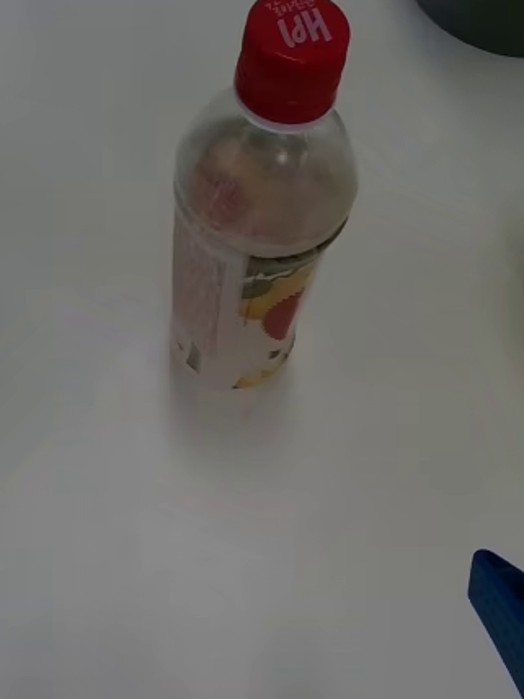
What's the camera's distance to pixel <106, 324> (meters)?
0.364 meters.
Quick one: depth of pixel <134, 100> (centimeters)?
43.7 centimeters.
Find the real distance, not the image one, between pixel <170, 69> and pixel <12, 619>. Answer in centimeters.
36.6 centimeters.
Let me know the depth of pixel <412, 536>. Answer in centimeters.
33.7 centimeters.
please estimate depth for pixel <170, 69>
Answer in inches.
17.9 inches.
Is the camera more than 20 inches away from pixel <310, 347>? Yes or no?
No.
